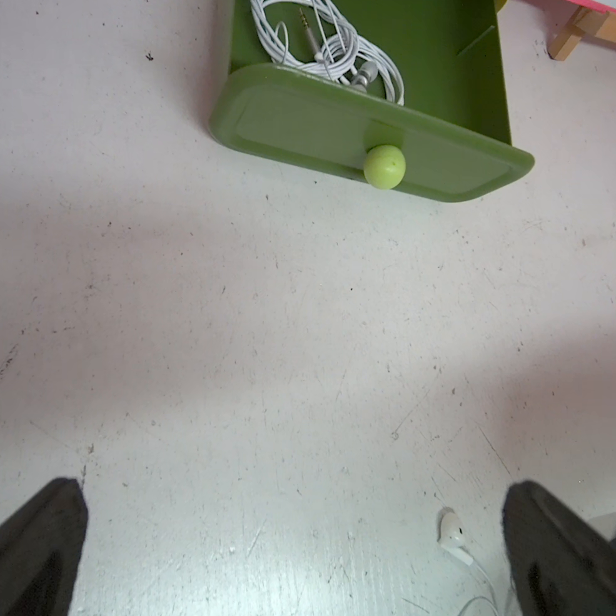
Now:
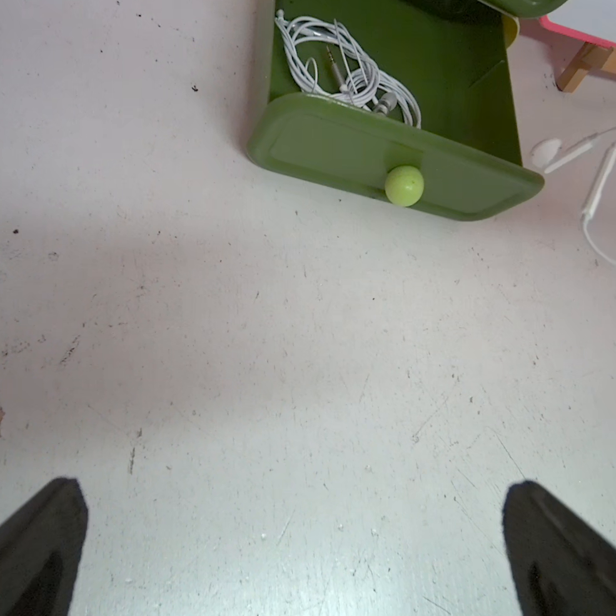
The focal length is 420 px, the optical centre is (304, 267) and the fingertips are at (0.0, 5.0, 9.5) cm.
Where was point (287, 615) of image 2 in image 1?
out of view
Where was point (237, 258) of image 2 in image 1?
[201, 249]
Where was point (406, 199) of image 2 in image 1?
[387, 181]
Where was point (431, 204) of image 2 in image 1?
[414, 185]
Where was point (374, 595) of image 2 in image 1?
[350, 601]
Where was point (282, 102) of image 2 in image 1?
[246, 73]
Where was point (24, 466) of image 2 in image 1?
out of view
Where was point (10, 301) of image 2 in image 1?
out of view
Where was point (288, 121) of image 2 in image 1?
[254, 95]
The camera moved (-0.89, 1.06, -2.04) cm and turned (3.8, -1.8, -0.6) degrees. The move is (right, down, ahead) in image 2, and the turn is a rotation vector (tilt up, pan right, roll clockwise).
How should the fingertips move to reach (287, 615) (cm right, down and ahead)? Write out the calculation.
In image 1: out of view, so can't triangulate
Estimated depth ≈ 20.1 cm
Right of the camera ≈ -0.8 cm
Down from the camera ≈ 15.7 cm
Offset = (right, down, depth) - fingertips = (-0.8, 15.7, 20.1) - (0.0, 5.0, 9.5) = (-0.8, 10.7, 10.6) cm
Is that point where the fingertips would close? no
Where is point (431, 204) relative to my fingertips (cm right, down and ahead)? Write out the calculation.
In image 1: (414, 185)
Lens distortion: small, but non-square pixels can throw off triangulation
Estimated depth ≈ 30.3 cm
Right of the camera ≈ 9.2 cm
Down from the camera ≈ -4.2 cm
Offset = (right, down, depth) - fingertips = (9.2, -4.2, 30.3) - (0.0, 5.0, 9.5) = (9.2, -9.2, 20.8) cm
Is that point where the fingertips would close? no
